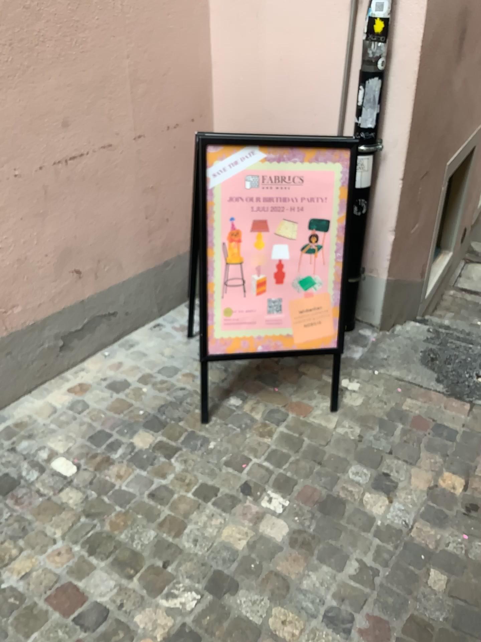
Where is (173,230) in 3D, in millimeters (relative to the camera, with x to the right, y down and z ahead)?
(-362, -452, 2936)

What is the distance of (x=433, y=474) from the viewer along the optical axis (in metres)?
2.10

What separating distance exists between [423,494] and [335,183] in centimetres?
124

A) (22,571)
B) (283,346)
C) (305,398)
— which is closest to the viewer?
(22,571)

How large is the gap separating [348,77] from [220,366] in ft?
4.77

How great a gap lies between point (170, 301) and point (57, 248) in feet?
3.10

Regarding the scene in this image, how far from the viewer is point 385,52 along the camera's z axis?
2.30 metres

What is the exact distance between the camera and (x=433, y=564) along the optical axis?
1732 mm

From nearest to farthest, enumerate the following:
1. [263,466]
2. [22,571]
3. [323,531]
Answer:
[22,571]
[323,531]
[263,466]

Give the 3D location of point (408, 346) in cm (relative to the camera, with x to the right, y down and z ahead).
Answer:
(93, 18, 299)

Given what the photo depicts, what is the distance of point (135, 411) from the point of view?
2.31 metres

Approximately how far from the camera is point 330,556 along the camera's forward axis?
1.73 meters

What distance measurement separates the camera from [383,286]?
3.11 metres

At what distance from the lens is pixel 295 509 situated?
1886 millimetres

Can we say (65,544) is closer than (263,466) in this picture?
Yes

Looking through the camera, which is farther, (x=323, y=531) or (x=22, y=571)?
(x=323, y=531)

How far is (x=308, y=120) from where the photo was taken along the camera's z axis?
2.69 m

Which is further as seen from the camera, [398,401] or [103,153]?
[398,401]

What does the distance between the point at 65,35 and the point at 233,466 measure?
1736 mm

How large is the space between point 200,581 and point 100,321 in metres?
1.40

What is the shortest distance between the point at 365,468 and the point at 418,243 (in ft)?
5.39

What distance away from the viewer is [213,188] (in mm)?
2086

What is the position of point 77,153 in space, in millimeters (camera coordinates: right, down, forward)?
(-667, -663, 2227)
